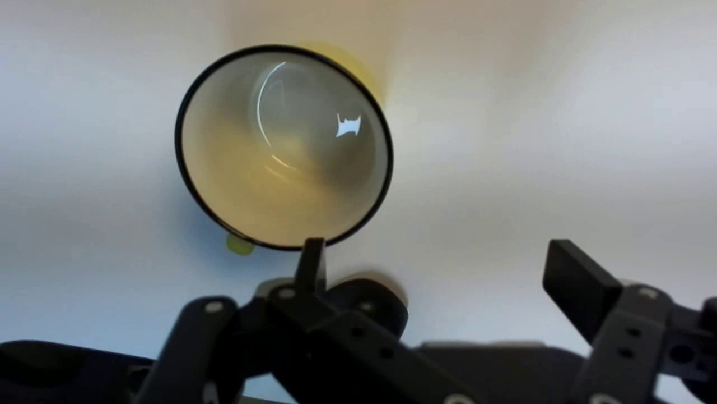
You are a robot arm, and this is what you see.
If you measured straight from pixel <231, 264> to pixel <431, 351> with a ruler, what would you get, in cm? 25.1cm
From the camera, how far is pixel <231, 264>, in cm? 31.5cm
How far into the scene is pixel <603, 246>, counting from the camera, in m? 0.289m
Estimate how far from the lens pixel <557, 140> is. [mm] 254mm
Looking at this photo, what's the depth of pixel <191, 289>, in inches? 13.0in
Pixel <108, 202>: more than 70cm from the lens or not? no
